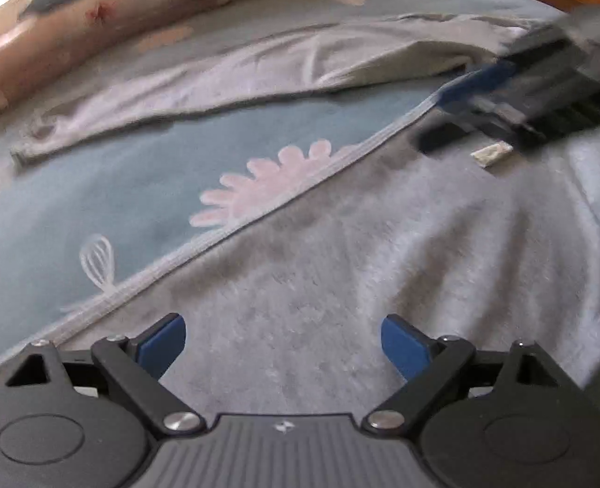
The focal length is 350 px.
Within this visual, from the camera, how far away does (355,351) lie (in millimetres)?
165

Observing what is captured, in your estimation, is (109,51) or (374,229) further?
(109,51)

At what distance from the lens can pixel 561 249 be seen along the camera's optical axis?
17.7cm

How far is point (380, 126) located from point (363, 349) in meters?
0.194

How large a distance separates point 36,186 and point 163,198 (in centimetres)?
20.8

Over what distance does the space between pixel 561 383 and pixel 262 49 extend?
49.7 centimetres

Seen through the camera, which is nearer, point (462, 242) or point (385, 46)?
point (462, 242)

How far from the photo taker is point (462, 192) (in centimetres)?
21.8

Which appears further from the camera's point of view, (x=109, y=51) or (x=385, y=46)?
(x=109, y=51)

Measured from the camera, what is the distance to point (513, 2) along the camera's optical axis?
0.544 metres

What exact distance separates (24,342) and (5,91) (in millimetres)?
804

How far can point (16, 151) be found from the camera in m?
0.361

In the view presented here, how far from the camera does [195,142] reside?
1.005 ft

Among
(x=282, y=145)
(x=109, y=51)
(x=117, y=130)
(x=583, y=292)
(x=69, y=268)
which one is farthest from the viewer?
(x=109, y=51)

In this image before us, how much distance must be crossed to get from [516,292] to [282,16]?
0.603 m

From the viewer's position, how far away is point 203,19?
2.113 ft

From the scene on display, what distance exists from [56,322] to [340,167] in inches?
9.22

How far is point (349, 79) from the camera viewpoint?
325mm

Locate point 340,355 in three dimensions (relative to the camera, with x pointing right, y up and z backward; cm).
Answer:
(2.0, -5.5, -16.5)

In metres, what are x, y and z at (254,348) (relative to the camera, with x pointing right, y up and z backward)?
(-0.023, -0.054, -0.173)

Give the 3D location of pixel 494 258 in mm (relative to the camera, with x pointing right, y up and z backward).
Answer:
(116, -9, -184)

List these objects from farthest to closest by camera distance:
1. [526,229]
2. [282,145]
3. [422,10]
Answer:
[422,10] > [282,145] > [526,229]

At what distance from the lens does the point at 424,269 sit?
18.8 centimetres
